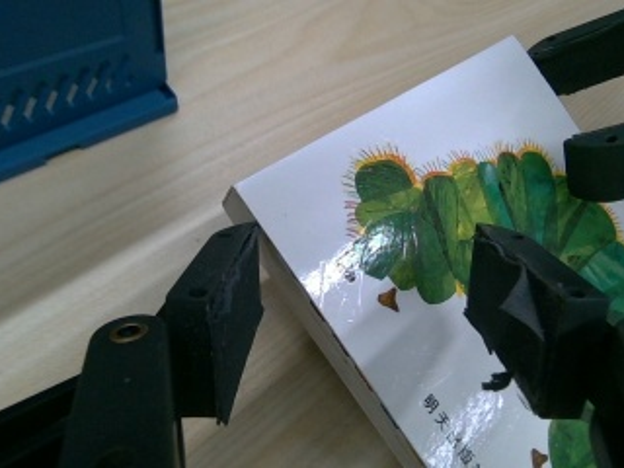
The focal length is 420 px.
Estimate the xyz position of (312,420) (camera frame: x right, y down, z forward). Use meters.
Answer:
(0.000, 0.056, 0.128)

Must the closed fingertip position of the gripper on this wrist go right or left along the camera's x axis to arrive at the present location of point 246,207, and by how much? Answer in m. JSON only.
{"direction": "left", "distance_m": 0.028}

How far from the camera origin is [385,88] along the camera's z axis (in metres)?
0.20

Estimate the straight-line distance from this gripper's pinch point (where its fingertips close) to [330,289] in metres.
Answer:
0.03

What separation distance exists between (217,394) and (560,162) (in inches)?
5.41

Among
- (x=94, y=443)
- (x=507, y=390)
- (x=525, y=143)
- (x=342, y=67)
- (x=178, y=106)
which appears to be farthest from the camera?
(x=342, y=67)

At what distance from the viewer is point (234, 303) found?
79mm

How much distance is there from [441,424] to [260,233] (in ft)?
0.19

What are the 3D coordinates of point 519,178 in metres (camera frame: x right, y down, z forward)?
(0.068, -0.018, 0.136)

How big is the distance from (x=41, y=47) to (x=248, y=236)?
85 mm

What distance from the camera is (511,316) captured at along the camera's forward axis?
0.256 feet

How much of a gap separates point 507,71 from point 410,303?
0.10 meters

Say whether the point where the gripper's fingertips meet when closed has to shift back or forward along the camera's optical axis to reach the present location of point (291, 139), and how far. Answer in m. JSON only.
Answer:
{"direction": "forward", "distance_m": 0.057}

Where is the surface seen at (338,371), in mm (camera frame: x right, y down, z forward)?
(6, 33, 102)

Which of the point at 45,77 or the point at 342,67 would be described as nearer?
the point at 45,77

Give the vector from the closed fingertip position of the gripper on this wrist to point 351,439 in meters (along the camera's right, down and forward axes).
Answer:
(-0.002, 0.055, 0.015)

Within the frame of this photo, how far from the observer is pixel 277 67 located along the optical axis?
18.5 centimetres

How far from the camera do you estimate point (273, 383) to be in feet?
0.43

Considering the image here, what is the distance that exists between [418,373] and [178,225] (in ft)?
0.30

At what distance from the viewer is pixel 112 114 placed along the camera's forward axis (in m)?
0.15

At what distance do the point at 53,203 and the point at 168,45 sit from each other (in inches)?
3.19

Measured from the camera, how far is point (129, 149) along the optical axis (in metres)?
0.15

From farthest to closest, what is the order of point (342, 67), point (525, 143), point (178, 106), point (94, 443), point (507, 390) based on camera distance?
1. point (342, 67)
2. point (178, 106)
3. point (525, 143)
4. point (507, 390)
5. point (94, 443)

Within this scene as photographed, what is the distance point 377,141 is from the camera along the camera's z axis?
0.11m

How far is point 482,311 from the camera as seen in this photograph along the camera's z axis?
0.291ft

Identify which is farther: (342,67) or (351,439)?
(342,67)

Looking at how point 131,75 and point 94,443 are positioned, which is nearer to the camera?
point 94,443
